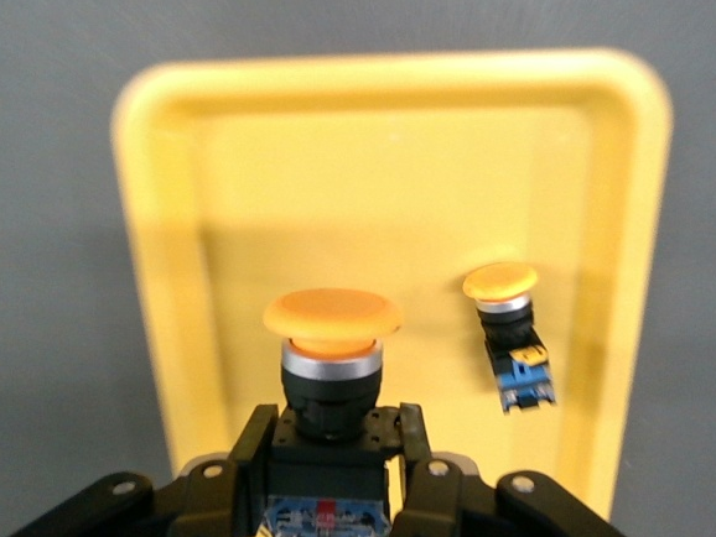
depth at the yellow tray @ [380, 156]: 25.9 cm
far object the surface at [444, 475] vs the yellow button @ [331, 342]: the yellow button @ [331, 342]
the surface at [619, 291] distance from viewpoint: 24.5 cm
